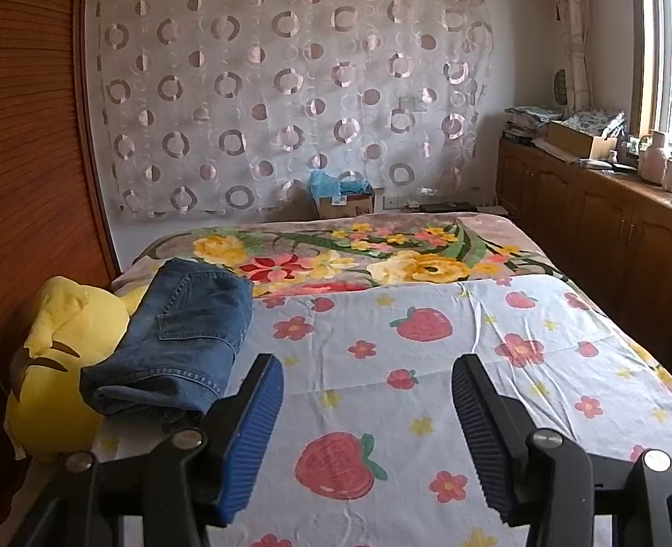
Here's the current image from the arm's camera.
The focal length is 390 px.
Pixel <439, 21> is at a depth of 1.77 meters.
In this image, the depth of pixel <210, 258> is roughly 1.31 meters.
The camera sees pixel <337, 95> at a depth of 1.95 meters.
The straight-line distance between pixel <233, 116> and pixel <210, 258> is 0.99 meters.
